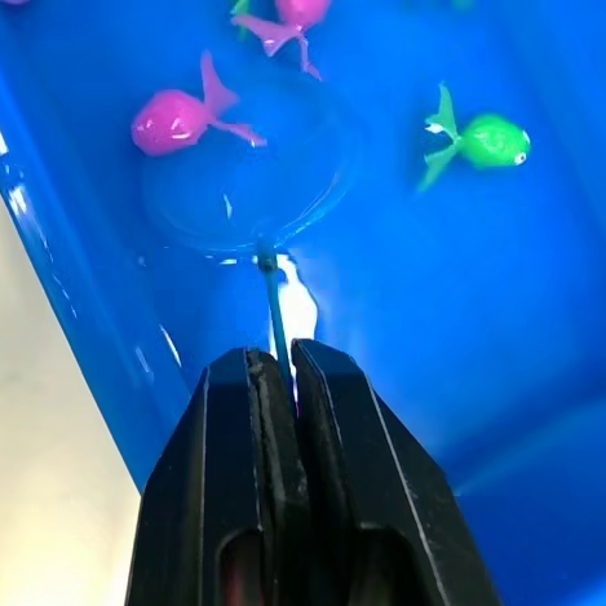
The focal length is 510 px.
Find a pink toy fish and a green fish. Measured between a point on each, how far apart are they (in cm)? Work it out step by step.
Pink toy fish: at (175, 119), depth ≈ 14.9 cm
Green fish: at (492, 142), depth ≈ 16.4 cm
Offset in the image plane ≈ 10.2 cm
Depth offset = 16.4 − 14.9 = 1.5 cm
Straight-line distance = √(offset in the image plane² + depth offset²) = √(10.2² + 1.5²) = 10.3 cm
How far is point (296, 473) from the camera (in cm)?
6.5
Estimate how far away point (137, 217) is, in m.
0.160
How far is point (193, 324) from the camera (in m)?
0.158
